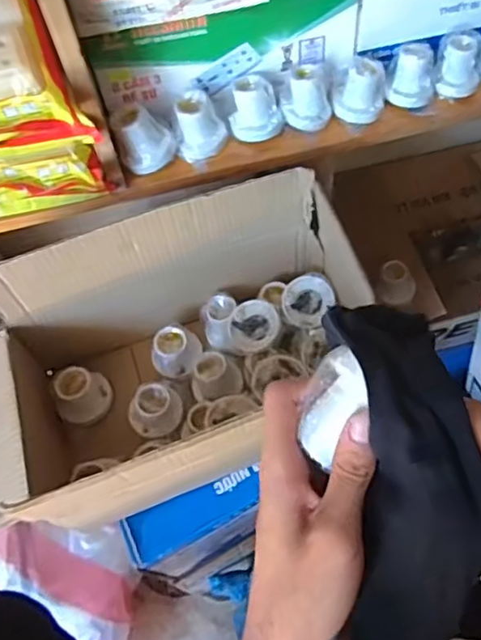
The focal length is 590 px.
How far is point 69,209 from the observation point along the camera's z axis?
24.06 inches

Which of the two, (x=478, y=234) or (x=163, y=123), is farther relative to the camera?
(x=478, y=234)

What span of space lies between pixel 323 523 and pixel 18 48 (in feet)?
1.388

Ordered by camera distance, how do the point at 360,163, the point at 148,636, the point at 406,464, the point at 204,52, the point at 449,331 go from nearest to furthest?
the point at 406,464 < the point at 204,52 < the point at 449,331 < the point at 360,163 < the point at 148,636

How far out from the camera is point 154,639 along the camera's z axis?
3.407 ft

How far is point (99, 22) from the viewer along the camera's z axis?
493 millimetres

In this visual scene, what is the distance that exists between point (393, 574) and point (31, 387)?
0.420m

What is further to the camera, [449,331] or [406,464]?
[449,331]

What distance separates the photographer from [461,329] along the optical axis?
33.04 inches

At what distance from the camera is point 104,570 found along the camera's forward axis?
0.865 metres

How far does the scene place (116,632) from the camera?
869 millimetres

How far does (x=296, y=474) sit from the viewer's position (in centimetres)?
31.7

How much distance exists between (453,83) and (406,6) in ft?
0.334

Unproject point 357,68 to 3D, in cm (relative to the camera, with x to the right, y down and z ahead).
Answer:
(12.6, -27.1, 59.6)

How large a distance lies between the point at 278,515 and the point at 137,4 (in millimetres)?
420

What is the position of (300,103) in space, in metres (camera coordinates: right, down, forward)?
(0.065, -0.236, 0.611)

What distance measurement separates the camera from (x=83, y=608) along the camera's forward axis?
84.1cm

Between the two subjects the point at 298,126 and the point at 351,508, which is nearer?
the point at 351,508

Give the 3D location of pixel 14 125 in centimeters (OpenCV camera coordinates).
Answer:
(-17.7, -15.5, 47.3)

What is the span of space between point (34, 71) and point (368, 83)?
1.099ft

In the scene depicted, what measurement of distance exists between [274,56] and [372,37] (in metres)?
0.113

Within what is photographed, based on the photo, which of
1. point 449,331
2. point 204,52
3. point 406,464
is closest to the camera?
point 406,464

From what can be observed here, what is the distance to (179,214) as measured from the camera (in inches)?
22.05
